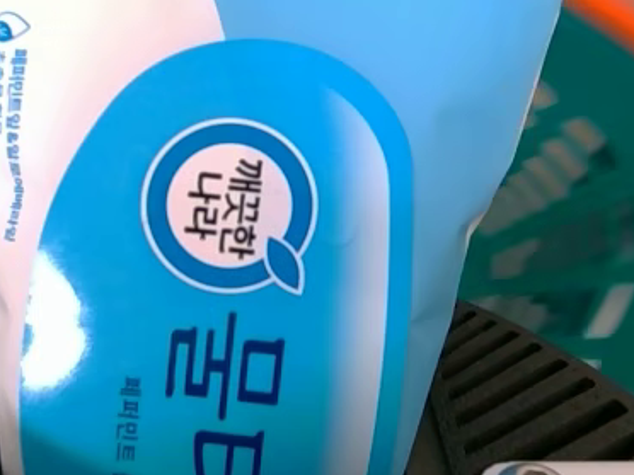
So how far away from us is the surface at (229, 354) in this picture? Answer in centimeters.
7.7 cm.
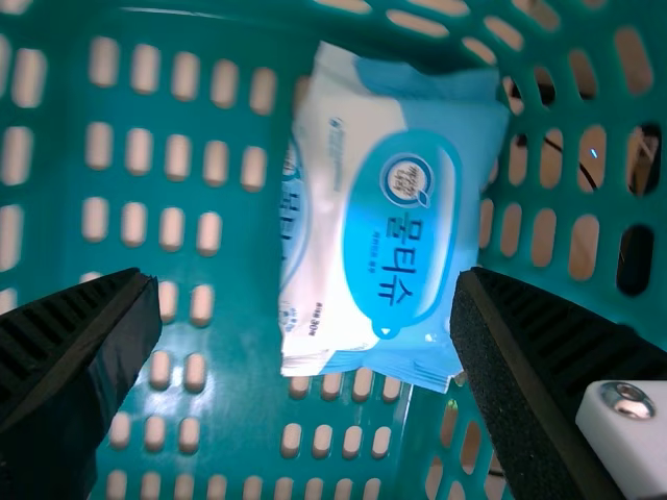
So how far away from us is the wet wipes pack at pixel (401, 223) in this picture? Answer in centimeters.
16.3 cm.
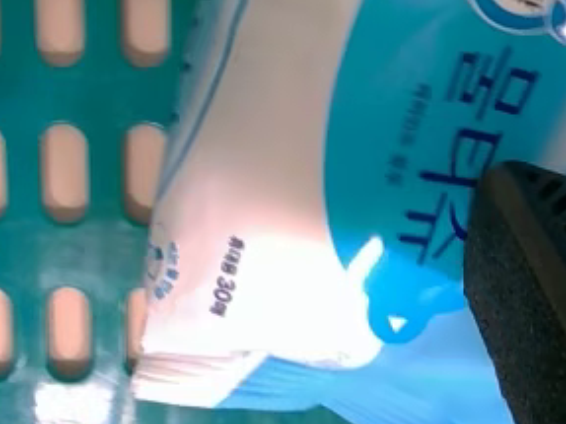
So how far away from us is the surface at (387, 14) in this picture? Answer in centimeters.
12.0 cm.
